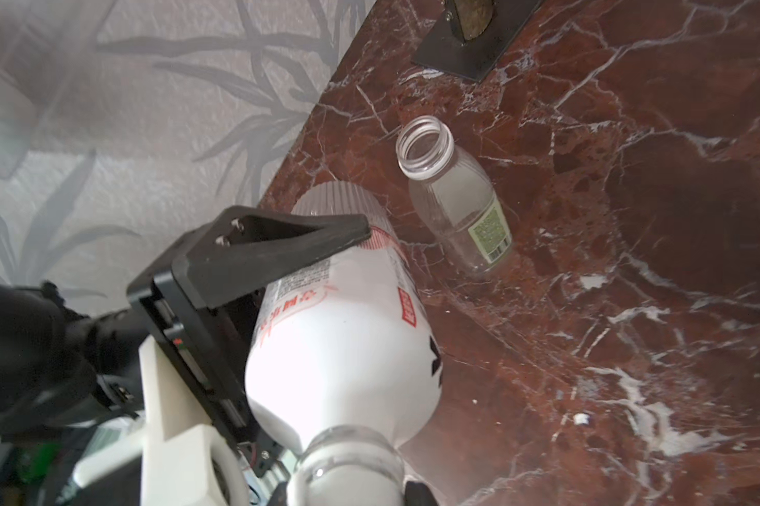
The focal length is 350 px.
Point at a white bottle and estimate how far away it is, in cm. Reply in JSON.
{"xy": [345, 376], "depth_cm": 10.8}
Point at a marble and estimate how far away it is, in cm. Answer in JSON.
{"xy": [633, 455], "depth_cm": 28.6}
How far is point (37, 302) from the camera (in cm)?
17.3
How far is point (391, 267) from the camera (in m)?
0.141
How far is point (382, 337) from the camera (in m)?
0.112
